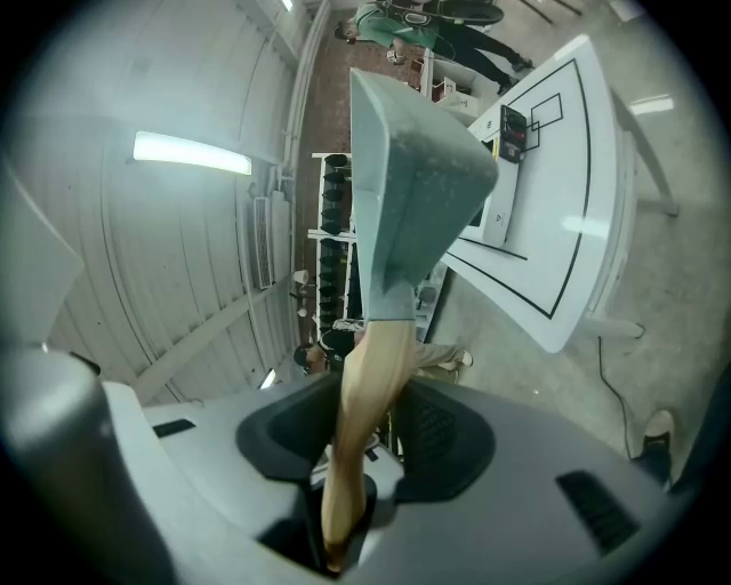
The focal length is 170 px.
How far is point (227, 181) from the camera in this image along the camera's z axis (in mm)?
1508

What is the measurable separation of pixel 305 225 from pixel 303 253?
1.594 ft

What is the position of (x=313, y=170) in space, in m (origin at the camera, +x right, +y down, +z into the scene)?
(-0.844, -1.936, 2.385)

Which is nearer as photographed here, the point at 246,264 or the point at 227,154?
the point at 227,154

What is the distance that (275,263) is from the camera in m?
2.48

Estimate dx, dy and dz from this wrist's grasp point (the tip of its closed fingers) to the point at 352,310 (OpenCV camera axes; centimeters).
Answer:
(-19.6, 23.4, 243.8)

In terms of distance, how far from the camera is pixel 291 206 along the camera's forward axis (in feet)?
8.31

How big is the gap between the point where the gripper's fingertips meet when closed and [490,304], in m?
1.72

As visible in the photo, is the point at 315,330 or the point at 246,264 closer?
the point at 246,264

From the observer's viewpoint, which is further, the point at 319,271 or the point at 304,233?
the point at 304,233

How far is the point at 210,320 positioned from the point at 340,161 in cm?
241.5

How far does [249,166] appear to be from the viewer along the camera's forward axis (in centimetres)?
136.5

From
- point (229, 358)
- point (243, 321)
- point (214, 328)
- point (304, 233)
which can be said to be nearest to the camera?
point (214, 328)

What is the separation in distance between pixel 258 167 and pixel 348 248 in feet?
5.93

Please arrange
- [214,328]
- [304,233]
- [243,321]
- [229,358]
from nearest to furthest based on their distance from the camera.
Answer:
[214,328], [229,358], [243,321], [304,233]

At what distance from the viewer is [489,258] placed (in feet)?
1.37

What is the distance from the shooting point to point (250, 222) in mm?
2018

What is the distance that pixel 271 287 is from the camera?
2660 millimetres

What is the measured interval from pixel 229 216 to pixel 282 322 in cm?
247.0

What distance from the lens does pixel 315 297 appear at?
8.981 ft

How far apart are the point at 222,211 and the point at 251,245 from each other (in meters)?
0.65

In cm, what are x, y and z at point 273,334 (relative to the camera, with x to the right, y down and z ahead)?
(-187.7, 88.0, 320.4)

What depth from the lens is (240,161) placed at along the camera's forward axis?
122.5 cm

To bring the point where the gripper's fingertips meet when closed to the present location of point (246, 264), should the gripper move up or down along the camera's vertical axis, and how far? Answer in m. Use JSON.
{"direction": "up", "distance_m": 0.400}

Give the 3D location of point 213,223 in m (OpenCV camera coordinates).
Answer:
(-1.712, -0.757, 1.481)

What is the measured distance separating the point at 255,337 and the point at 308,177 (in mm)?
2797

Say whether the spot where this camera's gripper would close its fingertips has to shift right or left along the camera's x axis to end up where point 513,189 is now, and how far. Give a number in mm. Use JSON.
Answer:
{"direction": "right", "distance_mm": 338}
